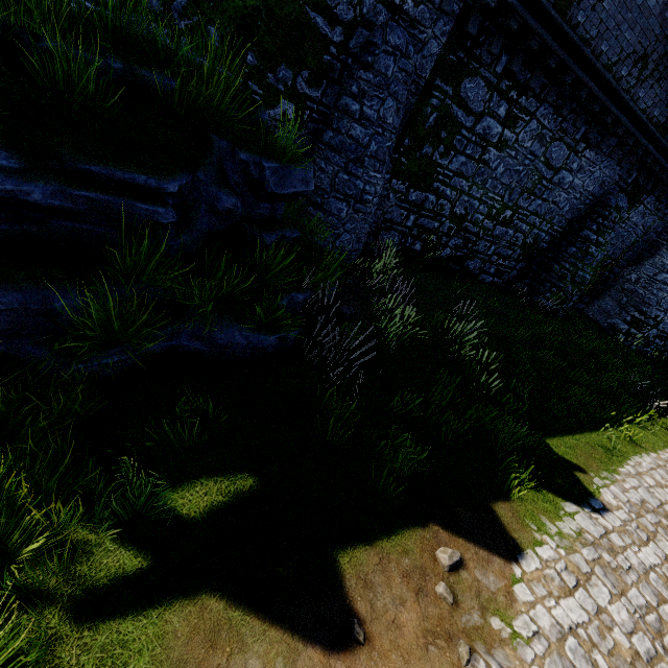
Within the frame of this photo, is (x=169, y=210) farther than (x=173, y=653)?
Yes

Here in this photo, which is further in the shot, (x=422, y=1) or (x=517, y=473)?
(x=422, y=1)

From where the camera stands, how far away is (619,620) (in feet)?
14.9

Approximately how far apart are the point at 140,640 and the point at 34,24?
6.55m

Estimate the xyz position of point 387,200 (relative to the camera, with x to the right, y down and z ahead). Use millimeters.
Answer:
(1868, -4626, 11609)

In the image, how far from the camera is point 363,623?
136 inches

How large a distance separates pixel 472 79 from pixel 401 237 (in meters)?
5.06

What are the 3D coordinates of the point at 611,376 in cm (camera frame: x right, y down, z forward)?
(1041, 159, 1255)

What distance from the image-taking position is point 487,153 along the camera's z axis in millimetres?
11688

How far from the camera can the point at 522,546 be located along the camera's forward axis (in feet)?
16.3

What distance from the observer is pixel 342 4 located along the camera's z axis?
773 centimetres

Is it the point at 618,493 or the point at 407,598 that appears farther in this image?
the point at 618,493

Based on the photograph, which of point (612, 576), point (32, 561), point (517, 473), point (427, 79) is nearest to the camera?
point (32, 561)

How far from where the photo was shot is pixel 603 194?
15133mm

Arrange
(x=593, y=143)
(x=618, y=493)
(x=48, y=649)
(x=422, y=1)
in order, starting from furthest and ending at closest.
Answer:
1. (x=593, y=143)
2. (x=422, y=1)
3. (x=618, y=493)
4. (x=48, y=649)

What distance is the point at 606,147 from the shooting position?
13328 millimetres

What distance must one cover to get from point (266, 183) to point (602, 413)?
35.4 ft

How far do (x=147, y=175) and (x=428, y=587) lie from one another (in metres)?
5.97

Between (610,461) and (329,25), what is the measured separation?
12.3 metres

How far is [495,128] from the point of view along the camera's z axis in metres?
11.1

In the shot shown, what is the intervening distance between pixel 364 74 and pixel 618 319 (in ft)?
65.7

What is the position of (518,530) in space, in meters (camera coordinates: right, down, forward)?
(2.88, 3.07, 5.22)

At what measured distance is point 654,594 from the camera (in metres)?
5.18
